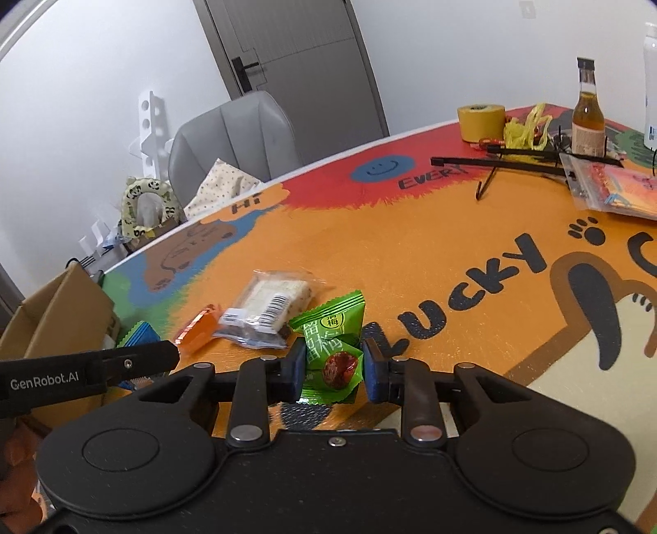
camera to the surface at <331, 8> distance pls
A rough figure will do.
138 centimeters
So how far is the yellow tape roll at <481, 121> from the colourful table at <411, 230>? A rough figure will do.
26 centimeters
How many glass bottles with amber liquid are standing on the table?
There is one glass bottle with amber liquid on the table.
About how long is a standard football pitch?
About 105 metres
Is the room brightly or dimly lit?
The room is brightly lit, with even light on the white walls.
Depth check: is the colourful table at <411, 230> in front of the surface at <233, 222> from the camera's point of view? Answer yes or no.
yes
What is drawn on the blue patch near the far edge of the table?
A simple smiley face is drawn on the blue patch.
Distance from the surface at <175, 394> to the surface at <331, 8>? A rough figure will do.
211 centimeters
